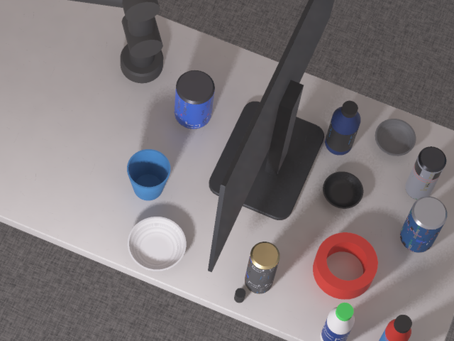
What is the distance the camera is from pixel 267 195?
8.156ft

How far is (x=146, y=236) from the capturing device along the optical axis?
2.438m

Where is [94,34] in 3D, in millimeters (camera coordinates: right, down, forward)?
(-267, -274, 2624)

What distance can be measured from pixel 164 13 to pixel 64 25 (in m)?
0.986

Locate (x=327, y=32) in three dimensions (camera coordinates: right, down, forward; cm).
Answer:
(27.8, -38.2, 360.2)

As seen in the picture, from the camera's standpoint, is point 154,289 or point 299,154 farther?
point 154,289

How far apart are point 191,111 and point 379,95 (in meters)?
1.157

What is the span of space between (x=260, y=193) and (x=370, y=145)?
24.8 centimetres

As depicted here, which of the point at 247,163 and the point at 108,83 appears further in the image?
the point at 108,83

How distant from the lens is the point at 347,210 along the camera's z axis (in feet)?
8.183

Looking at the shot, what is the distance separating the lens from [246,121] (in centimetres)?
255.1

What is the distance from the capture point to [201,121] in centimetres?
251.9

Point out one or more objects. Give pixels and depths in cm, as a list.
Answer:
- bowl [157, 244]: 243.4 cm
- can [425, 172]: 240.5 cm

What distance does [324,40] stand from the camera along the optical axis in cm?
358.9

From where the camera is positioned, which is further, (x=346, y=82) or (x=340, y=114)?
(x=346, y=82)

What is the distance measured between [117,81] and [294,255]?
1.642ft

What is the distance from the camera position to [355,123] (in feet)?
8.033

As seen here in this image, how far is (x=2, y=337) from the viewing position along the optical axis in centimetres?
316.5
